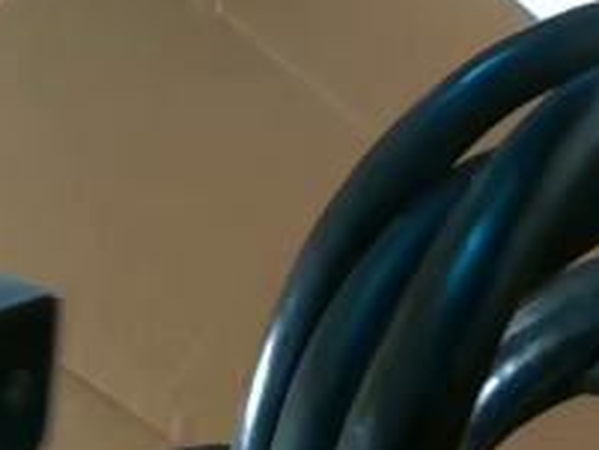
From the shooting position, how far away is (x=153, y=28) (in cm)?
97.2

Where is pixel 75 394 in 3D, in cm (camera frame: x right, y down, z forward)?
(-22.4, 16.9, 96.4)

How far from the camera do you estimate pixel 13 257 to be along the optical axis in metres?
0.94

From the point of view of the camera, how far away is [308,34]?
1.02 m

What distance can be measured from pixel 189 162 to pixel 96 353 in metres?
0.21

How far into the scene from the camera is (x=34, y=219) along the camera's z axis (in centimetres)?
94.4

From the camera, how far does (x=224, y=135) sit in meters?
1.00

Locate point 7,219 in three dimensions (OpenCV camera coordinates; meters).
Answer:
(-0.287, -0.006, 0.936)

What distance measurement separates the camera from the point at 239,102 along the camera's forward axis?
1.00 meters

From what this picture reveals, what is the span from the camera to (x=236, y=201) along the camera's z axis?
1.00 metres

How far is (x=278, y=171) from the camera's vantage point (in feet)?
3.33

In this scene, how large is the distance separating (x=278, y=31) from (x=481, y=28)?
23.1 centimetres

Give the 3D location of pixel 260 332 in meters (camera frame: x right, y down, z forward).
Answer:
(-0.042, 0.111, 1.017)

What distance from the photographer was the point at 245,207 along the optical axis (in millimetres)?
1008
